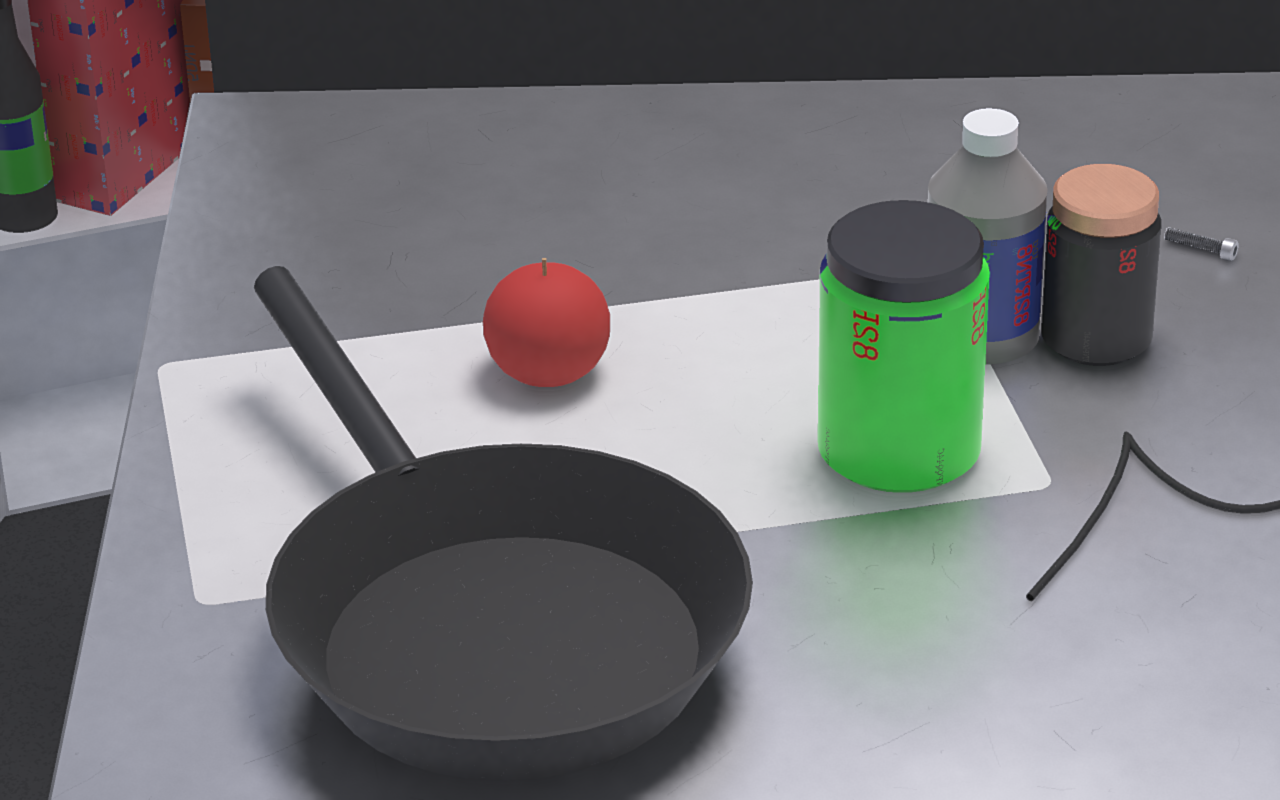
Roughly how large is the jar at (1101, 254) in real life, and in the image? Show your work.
Real span ≈ 11.2 cm
Opposite edges: (1094, 365), (1108, 164)
Span in the image = √((1108 − 1094)² + (365 − 164)²) = 201 px
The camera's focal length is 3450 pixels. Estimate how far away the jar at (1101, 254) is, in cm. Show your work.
Distance = focal length × real span / span in the image = 3450 × 11.2 / 201 = 192.2 cm
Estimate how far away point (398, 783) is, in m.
1.64
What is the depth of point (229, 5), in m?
2.36
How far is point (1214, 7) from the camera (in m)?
2.36
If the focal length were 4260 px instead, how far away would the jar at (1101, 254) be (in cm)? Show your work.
Distance = focal length × real span / span in the image = 4260 × 11.2 / 201 = 237.4 cm
